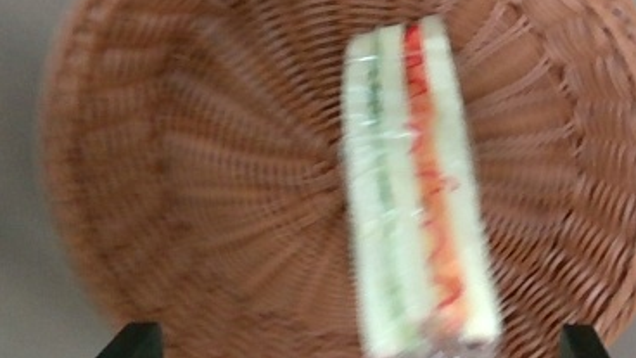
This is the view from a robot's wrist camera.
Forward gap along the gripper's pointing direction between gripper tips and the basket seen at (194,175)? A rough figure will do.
Estimated 19 centimetres.
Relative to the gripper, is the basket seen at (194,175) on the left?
Yep.
